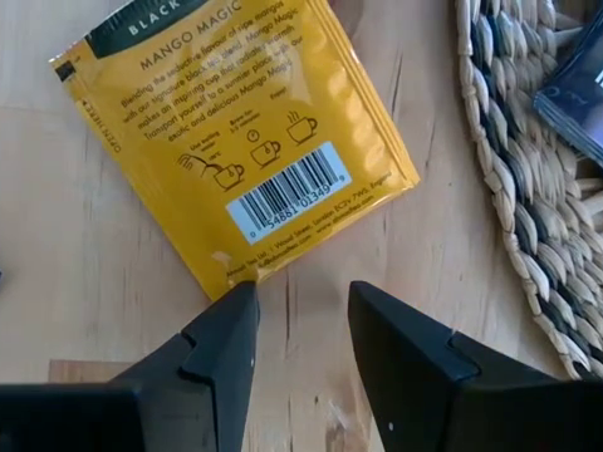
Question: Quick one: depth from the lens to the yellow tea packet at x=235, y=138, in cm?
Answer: 9.1 centimetres

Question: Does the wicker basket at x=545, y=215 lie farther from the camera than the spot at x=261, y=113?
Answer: yep

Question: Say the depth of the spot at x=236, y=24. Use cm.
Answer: 8.9 centimetres

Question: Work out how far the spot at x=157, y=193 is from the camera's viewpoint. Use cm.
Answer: 9.3 centimetres

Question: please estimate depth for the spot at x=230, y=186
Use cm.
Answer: 9.3 centimetres

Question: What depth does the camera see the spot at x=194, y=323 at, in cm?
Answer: 7.6 centimetres

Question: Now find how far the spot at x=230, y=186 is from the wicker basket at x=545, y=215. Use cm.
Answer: 8.6 centimetres

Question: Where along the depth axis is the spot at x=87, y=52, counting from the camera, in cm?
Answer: 8.7 centimetres

